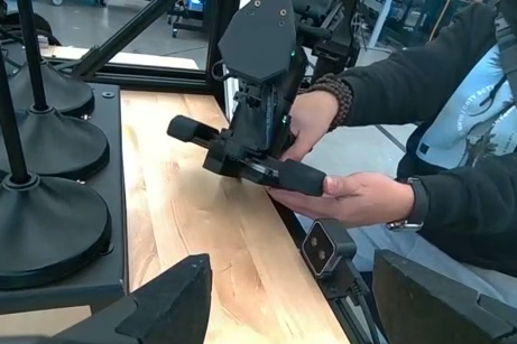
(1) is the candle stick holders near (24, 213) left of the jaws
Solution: Yes
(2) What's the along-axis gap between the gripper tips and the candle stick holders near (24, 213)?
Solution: Around 0.043 metres forward.
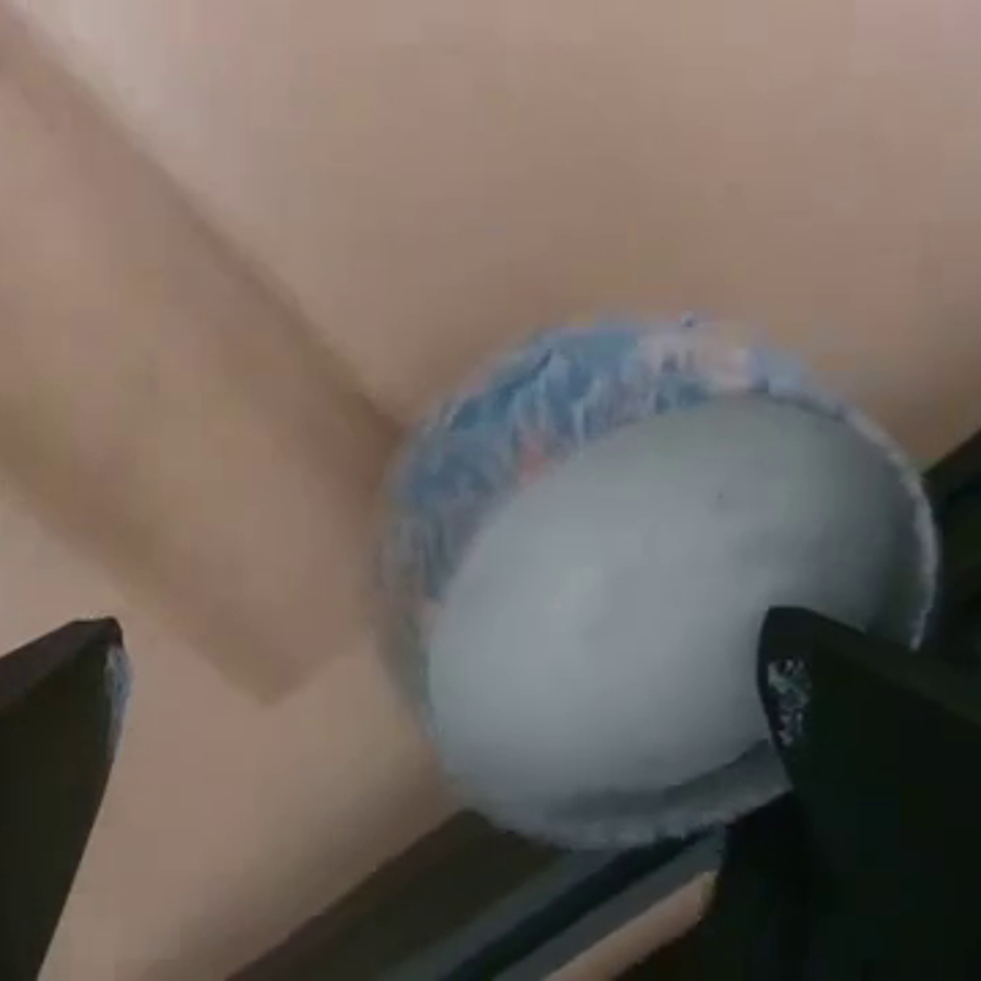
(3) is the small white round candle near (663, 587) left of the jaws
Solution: No
